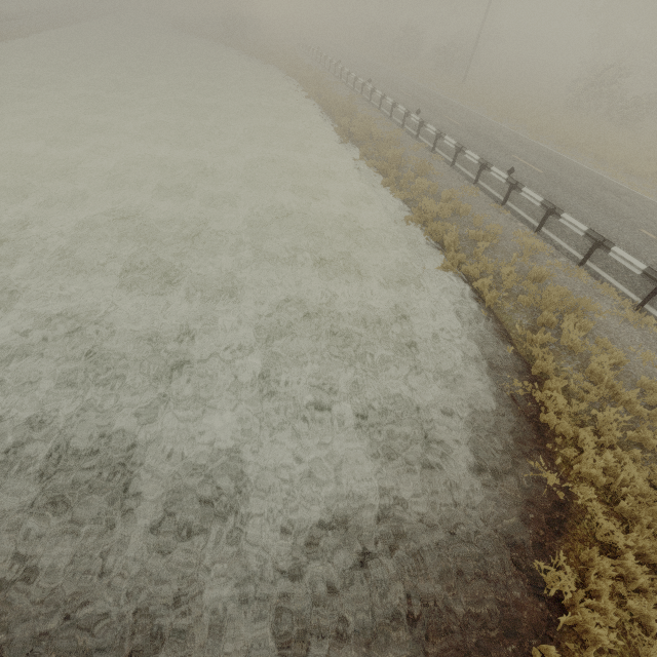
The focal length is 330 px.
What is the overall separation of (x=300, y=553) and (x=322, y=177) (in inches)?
566

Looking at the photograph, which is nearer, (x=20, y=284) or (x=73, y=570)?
(x=73, y=570)

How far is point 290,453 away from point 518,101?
3303 centimetres

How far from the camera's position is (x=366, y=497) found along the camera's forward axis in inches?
207

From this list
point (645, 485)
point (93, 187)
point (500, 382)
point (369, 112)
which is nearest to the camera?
point (645, 485)

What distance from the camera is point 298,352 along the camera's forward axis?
738cm

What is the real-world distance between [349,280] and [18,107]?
23484 millimetres

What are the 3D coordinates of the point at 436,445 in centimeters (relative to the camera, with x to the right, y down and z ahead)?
(197, 212, 597)

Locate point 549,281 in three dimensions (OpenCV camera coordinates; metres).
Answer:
(6.32, -1.33, 9.38)

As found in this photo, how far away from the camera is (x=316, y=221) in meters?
11.9

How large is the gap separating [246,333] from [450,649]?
6.28m

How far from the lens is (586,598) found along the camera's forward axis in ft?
14.4

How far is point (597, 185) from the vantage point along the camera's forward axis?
14.6 m

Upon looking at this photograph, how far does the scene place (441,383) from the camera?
698 cm

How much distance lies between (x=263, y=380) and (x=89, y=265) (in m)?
6.33

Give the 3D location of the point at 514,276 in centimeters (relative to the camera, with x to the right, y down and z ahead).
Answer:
(525, -146, 925)

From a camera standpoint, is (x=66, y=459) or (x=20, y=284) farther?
(x=20, y=284)

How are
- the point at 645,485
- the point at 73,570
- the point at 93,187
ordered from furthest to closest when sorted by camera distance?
the point at 93,187 > the point at 645,485 > the point at 73,570

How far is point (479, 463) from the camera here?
5.75 meters

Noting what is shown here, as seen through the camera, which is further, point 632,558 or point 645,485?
point 645,485

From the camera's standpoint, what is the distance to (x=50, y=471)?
5.14 metres
